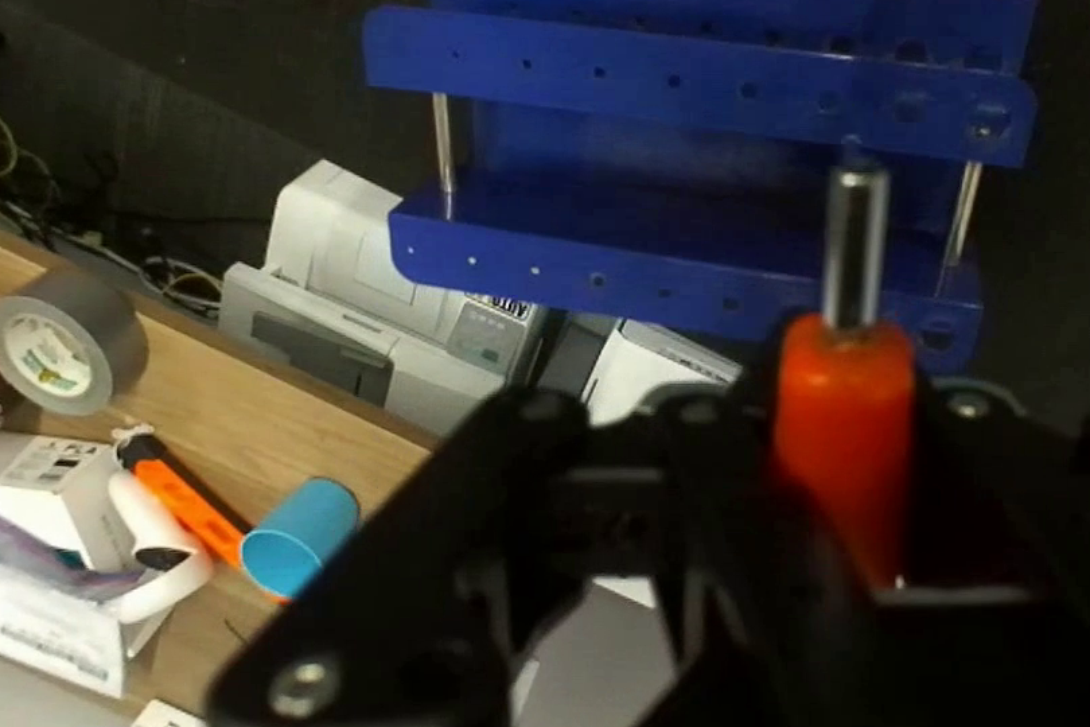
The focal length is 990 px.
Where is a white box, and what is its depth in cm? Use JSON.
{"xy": [45, 477], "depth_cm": 93.9}
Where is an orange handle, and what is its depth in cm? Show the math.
Location: (848, 436)
Edges: (772, 444), (910, 455)
Apparent size = √((910 − 772)² + (455 − 444)²) = 138 px
True size ≈ 1.8 cm
Depth = focal length × true size / apparent size = 990 × 1.8 / 138 = 12.9 cm
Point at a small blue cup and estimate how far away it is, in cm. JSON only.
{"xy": [314, 527], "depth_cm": 97.3}
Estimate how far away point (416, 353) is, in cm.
138.6
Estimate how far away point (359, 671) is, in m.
0.082
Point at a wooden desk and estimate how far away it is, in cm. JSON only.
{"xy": [241, 420], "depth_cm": 97.8}
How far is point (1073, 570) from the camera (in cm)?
9.0
